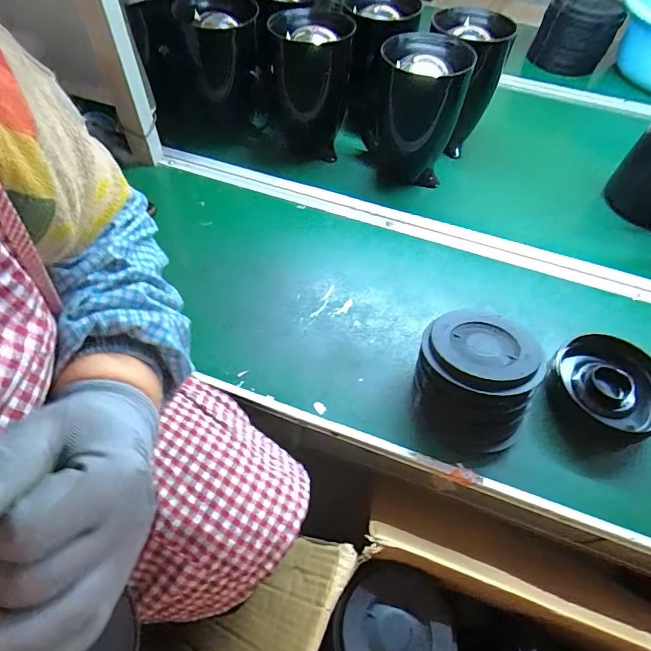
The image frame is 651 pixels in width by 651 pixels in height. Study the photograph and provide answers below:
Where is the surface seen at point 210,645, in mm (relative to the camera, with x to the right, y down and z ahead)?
(-126, 348, 464)

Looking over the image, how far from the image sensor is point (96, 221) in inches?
11.29

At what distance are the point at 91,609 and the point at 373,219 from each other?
57.9cm

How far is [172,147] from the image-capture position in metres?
0.722

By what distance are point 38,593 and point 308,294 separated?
1.426 ft

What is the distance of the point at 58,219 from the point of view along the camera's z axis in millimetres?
224

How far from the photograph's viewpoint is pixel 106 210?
29.9 centimetres

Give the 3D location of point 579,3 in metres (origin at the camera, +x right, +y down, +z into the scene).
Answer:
(0.546, -0.690, 0.912)

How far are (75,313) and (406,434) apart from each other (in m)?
0.345

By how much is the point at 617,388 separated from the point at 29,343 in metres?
0.545

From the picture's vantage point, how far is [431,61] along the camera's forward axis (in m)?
0.602

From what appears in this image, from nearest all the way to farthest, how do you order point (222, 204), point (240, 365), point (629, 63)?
point (240, 365)
point (222, 204)
point (629, 63)

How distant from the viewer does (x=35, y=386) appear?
0.226 m

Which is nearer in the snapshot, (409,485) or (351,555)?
(351,555)

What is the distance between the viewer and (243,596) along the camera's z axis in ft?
1.170

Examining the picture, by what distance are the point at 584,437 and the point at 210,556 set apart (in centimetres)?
42.3

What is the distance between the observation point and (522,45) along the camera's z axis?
1093 mm

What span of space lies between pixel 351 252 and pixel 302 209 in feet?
0.380

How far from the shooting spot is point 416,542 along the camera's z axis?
0.445 meters

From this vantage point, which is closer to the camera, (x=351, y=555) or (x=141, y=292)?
(x=141, y=292)

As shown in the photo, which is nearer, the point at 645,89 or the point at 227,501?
the point at 227,501

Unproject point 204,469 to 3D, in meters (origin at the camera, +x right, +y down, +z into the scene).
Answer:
(-0.099, 0.117, 0.346)

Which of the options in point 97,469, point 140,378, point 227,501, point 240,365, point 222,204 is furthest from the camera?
point 222,204
